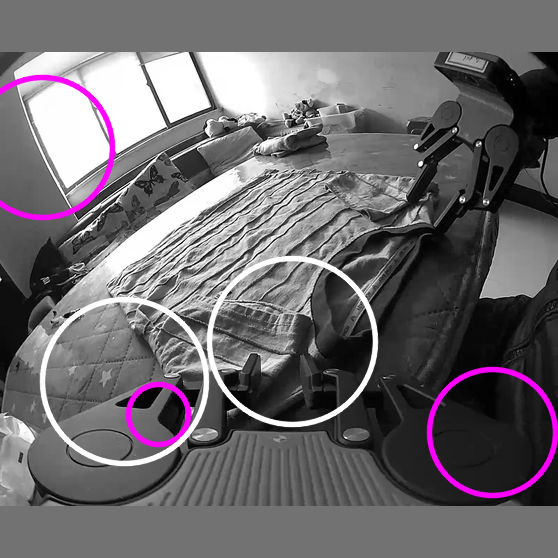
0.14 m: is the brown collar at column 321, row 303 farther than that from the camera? yes
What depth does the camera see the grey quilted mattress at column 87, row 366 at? 0.258 m
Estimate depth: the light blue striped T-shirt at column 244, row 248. 0.323 m
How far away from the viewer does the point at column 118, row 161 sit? 1.970 m
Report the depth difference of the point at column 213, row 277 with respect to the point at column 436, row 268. 0.092 m
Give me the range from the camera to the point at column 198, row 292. 0.281 m
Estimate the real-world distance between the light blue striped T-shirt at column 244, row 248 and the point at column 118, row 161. 2.643 m
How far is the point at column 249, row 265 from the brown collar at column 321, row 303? 0.120 m
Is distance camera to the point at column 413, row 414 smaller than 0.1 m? yes
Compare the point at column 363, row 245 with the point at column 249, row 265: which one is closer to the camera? the point at column 363, row 245
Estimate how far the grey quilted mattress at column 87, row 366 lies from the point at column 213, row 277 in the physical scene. 0.209 m
